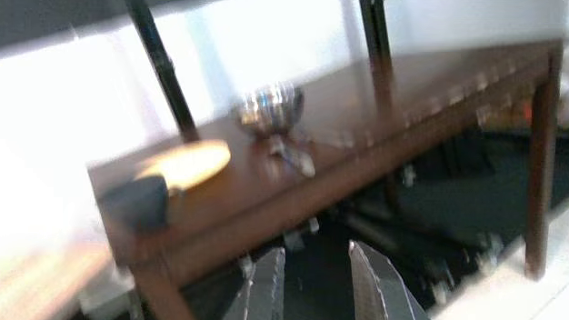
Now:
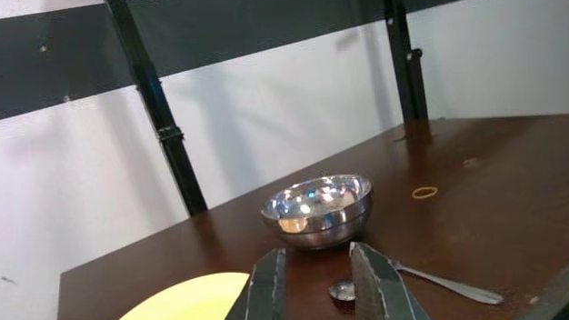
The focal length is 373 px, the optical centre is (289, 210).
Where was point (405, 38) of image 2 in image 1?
out of view
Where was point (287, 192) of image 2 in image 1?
[248, 100]
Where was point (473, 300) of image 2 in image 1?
[343, 148]
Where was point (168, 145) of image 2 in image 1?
[163, 77]
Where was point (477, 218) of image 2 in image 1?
[372, 111]
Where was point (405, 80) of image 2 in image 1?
[369, 19]
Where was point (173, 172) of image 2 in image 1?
[168, 97]
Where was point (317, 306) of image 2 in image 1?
[257, 161]
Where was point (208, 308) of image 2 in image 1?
[191, 171]
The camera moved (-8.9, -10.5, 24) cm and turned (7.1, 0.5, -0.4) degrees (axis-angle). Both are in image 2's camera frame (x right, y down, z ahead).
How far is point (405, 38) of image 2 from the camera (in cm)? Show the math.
In image 1: out of view, so can't triangulate
Depth by eye: about 115.3 cm
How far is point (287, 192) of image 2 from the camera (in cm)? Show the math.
In image 1: (248, 100)
Lens distortion: small
With the camera's turn undone = (248, 100) rotated by (-7.1, -0.5, 0.4) degrees = (246, 148)
Disparity in y = 148 - 192 = -44 px
Pixels from centre = 148 - 210 = -62 px
Depth = (focal length * move down - pixels from centre * move ahead) / disparity = (373 * (-10.5) - (-62) * 24) / (-44) = (-3916.5 - (-1488)) / (-44) = -2428.5 / (-44) = 55.2 cm
